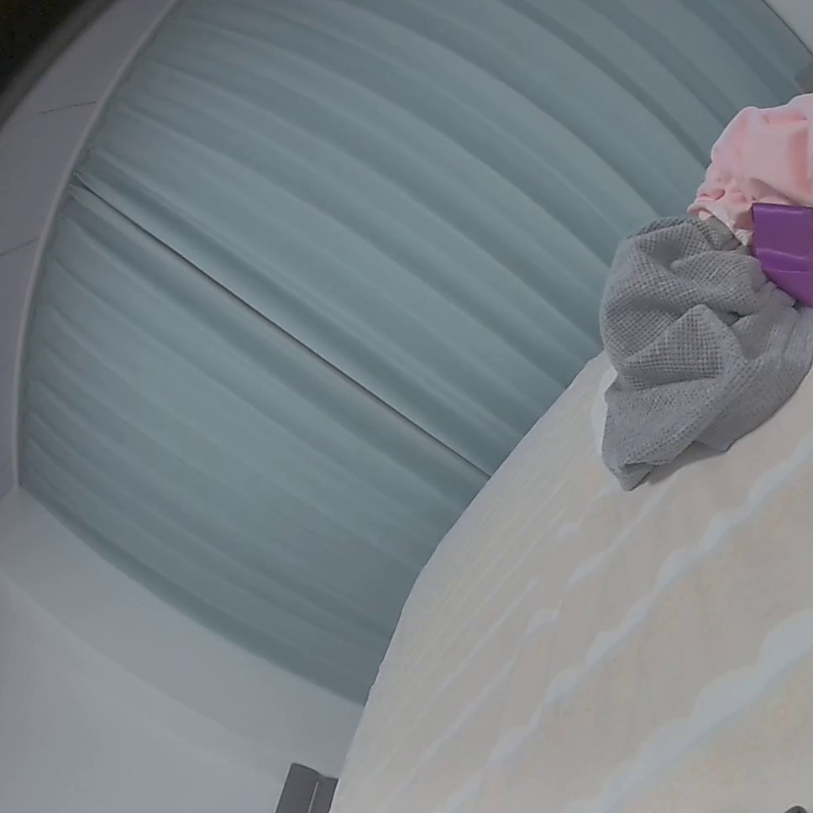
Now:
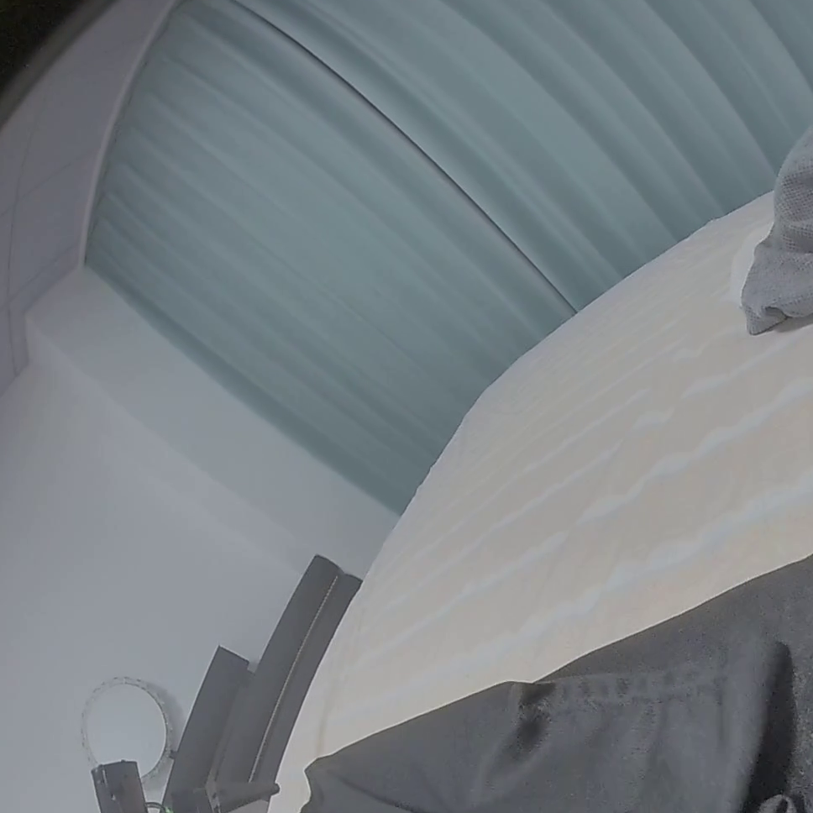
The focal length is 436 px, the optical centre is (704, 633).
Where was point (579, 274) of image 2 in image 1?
[483, 440]
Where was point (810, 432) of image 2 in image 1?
[699, 629]
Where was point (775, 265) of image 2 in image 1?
[627, 410]
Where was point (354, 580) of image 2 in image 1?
[332, 786]
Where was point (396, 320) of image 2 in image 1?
[322, 519]
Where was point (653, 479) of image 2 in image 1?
[548, 707]
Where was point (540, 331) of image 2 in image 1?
[460, 504]
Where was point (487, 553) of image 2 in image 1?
[420, 792]
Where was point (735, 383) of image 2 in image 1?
[614, 563]
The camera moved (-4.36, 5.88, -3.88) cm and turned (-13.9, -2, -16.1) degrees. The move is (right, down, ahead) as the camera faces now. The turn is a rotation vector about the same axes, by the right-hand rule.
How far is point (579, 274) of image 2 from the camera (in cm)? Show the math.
In image 1: (483, 440)
Lens distortion: too large to triangulate
Depth by eye ≈ 113.3 cm
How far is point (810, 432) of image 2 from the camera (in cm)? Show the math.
In image 1: (699, 629)
Lens distortion: too large to triangulate
Depth by eye ≈ 20.5 cm
